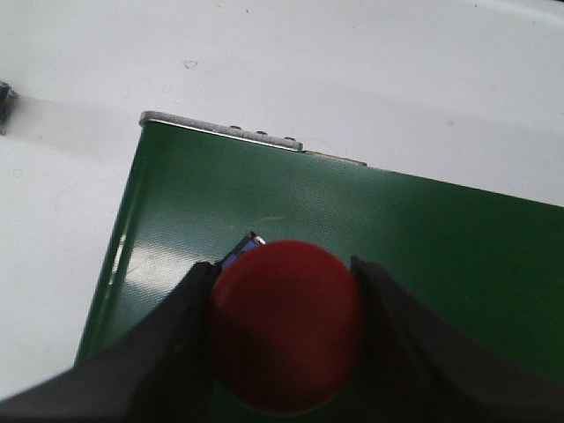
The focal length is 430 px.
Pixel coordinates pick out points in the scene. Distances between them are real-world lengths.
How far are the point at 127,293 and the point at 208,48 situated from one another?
0.178 m

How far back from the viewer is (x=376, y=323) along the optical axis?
0.335 feet

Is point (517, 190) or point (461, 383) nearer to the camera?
point (461, 383)

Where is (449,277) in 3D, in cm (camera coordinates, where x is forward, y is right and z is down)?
(20.3, 7.8, 4.0)

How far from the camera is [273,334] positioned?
101 millimetres

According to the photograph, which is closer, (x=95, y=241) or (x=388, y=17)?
(x=95, y=241)

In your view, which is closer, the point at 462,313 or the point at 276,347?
the point at 276,347

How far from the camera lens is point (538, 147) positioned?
298 millimetres

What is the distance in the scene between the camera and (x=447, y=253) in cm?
20.5

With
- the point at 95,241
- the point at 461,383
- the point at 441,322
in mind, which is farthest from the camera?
the point at 95,241

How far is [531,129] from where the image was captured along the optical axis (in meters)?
0.301

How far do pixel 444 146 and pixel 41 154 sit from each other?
0.260 metres

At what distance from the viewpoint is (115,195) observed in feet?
0.880

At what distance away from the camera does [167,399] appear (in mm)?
76

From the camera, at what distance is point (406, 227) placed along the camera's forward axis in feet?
0.678

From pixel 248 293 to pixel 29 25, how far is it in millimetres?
279

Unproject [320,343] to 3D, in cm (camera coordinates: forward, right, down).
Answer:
(10.2, 0.9, 3.6)

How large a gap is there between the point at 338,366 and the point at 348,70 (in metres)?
0.237

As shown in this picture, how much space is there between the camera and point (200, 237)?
0.651 feet

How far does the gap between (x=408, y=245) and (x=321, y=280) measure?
0.110 metres

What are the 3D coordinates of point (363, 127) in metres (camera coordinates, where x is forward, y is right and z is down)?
(0.292, 0.054, -0.044)

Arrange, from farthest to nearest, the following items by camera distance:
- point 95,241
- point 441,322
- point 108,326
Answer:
point 95,241 → point 108,326 → point 441,322
